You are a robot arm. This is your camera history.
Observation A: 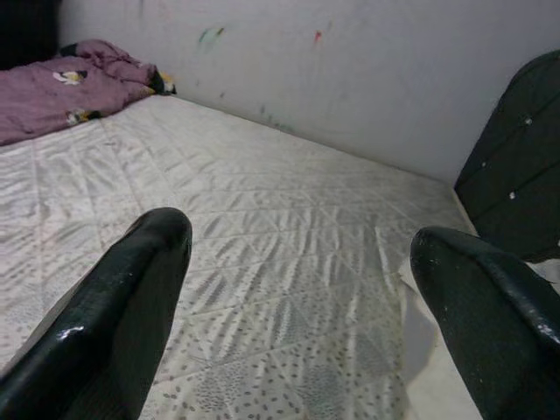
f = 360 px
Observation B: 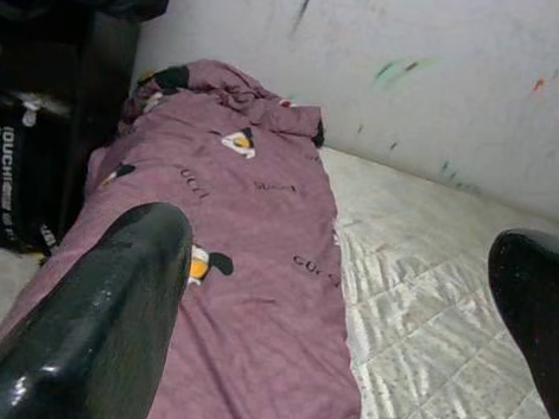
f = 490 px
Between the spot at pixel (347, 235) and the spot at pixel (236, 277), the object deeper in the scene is the spot at pixel (347, 235).
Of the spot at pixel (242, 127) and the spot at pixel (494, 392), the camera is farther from the spot at pixel (242, 127).
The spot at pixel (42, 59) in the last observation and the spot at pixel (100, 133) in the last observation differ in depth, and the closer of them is the spot at pixel (42, 59) in the last observation.
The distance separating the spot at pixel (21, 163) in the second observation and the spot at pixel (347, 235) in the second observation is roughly 72.2 cm.
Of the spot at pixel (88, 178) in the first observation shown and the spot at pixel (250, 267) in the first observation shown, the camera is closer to the spot at pixel (250, 267) in the first observation shown.
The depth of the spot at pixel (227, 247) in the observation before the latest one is 73.5 cm.
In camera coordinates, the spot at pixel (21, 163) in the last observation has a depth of 108.5 cm.
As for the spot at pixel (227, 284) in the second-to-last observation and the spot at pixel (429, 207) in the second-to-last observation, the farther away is the spot at pixel (429, 207) in the second-to-last observation.
